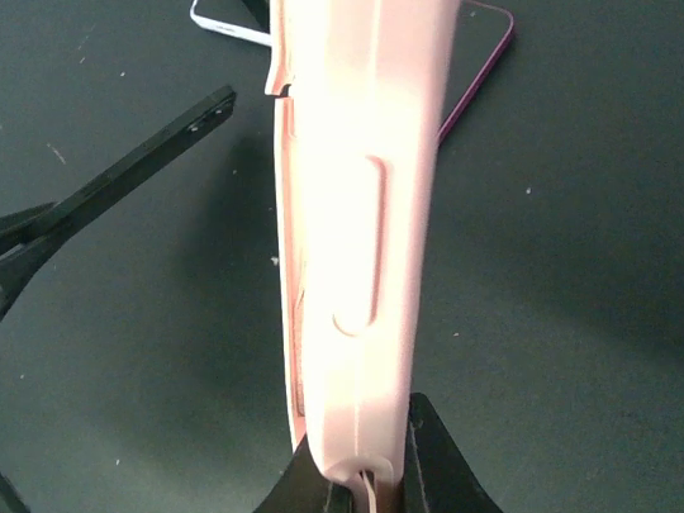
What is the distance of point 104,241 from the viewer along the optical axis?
38.8 cm

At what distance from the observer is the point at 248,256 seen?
32.1 centimetres

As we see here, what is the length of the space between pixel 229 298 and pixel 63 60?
354mm

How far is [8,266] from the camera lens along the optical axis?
248mm

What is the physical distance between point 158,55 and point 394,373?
44.6cm

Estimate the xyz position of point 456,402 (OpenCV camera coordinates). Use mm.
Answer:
(56, 70, 238)

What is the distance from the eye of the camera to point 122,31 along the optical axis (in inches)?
18.45

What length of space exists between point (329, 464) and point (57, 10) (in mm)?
632

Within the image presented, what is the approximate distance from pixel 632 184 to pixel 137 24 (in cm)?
44.0

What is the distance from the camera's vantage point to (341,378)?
62mm

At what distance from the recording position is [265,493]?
26.8 centimetres

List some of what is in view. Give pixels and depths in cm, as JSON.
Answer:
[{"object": "pink phone case", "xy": [359, 198], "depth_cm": 5.4}]

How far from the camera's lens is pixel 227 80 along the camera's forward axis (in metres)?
0.381

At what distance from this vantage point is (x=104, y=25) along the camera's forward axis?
1.594ft

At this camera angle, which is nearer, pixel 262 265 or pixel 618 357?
pixel 618 357

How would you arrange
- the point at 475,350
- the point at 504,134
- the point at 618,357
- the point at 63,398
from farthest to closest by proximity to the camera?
the point at 63,398 → the point at 504,134 → the point at 475,350 → the point at 618,357

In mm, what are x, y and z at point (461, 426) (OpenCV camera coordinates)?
(57, 81, 234)

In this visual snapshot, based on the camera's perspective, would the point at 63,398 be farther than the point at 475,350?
Yes
